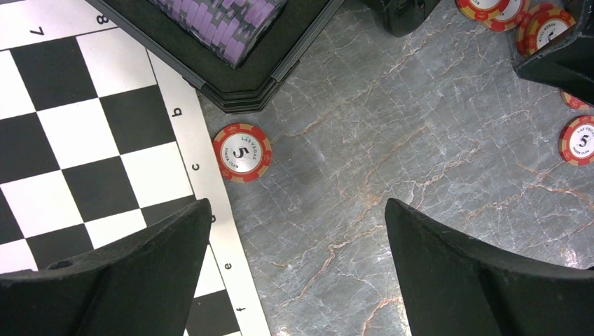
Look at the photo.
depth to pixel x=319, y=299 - 23.3 cm
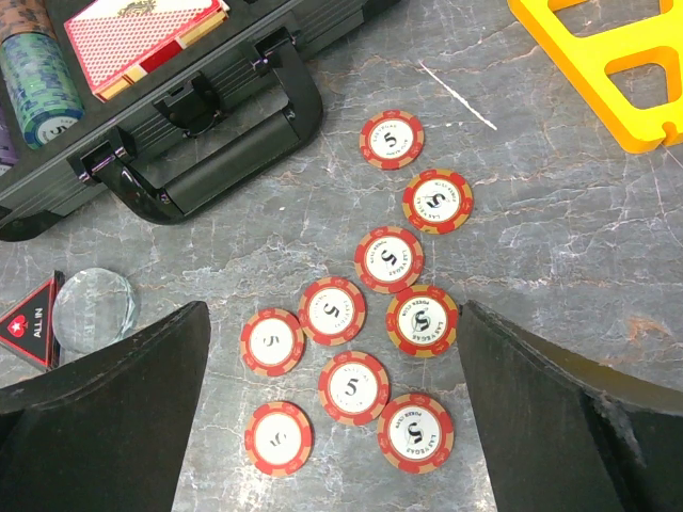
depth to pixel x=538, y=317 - 24.4 cm
